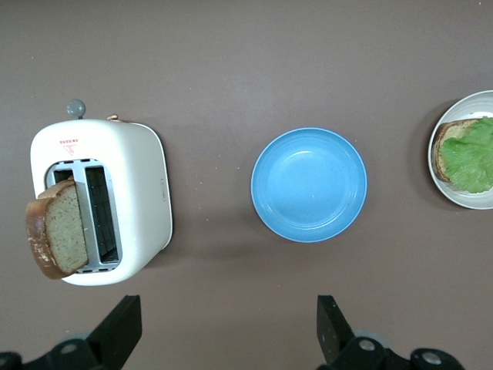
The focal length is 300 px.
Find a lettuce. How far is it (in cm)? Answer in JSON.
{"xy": [467, 154], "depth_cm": 49.2}
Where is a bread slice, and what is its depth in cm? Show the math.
Location: (54, 223)
Opposite edges: (47, 189), (63, 277)
Span in the image = √((63 − 47)² + (277 − 189)²) = 89 px
Real span ≈ 10.4 cm
Distance = focal length × real span ÷ span in the image = 300 × 10.4 ÷ 89 = 35.1 cm
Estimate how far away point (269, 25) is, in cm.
50.1
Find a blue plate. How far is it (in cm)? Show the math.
Location: (309, 176)
Opposite edges: (251, 185), (367, 185)
Span in the image = 367 − 251 = 116 px
Real span ≈ 19.9 cm
Distance = focal length × real span ÷ span in the image = 300 × 19.9 ÷ 116 = 51.5 cm
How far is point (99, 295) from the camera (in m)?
0.58
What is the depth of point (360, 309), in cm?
56.7
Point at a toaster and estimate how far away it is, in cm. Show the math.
Location: (112, 156)
Opposite edges: (91, 120), (116, 282)
Span in the image = √((116 − 91)² + (282 − 120)²) = 164 px
Real span ≈ 21.4 cm
Distance = focal length × real span ÷ span in the image = 300 × 21.4 ÷ 164 = 39.1 cm
